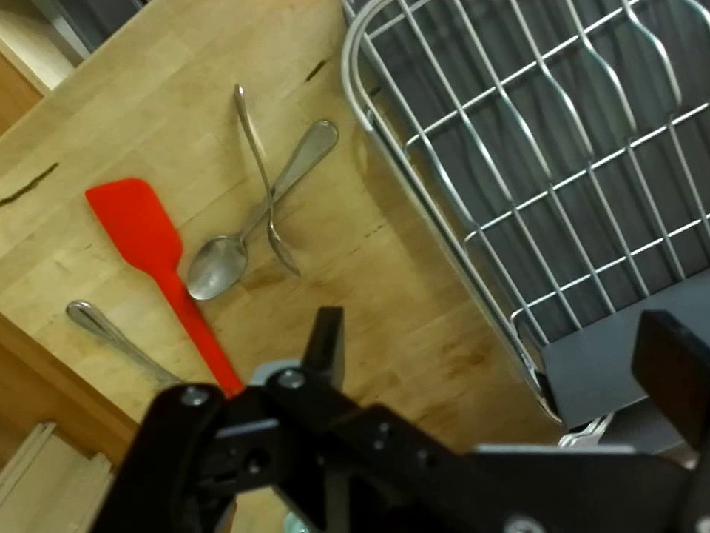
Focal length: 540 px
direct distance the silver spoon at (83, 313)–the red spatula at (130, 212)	12.4 centimeters
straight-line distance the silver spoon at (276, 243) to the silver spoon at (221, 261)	5.0 centimeters
